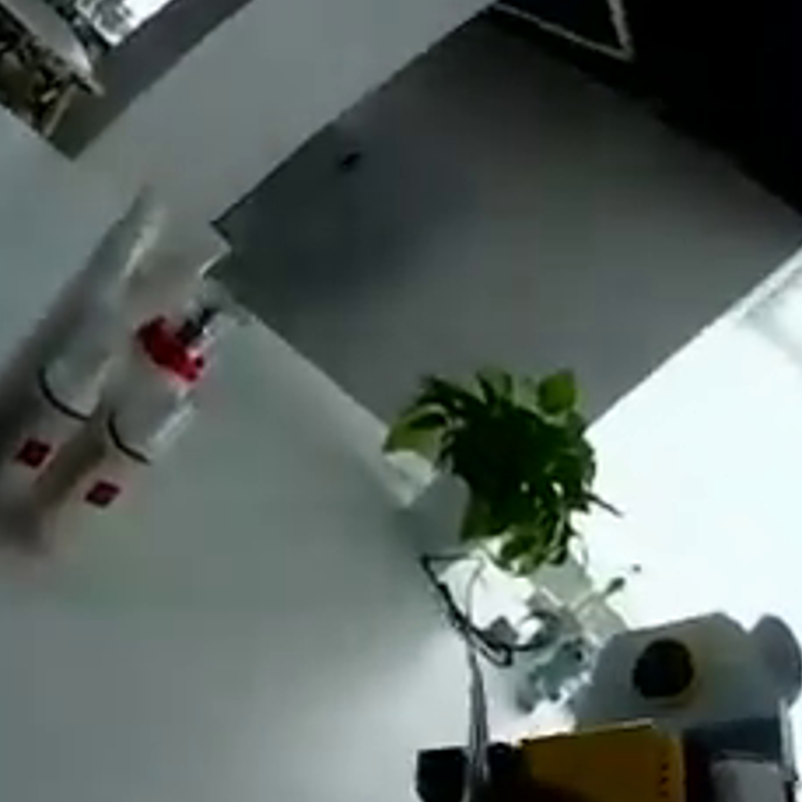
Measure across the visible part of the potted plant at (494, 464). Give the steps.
True size ≈ 35.9 cm
Edge pixels: (473, 383), (523, 576)
Size in pixels = √((523 - 473)² + (576 - 383)²) = 199 px
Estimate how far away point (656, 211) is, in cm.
288.5
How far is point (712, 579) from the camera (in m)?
2.430
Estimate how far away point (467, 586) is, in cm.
118.0
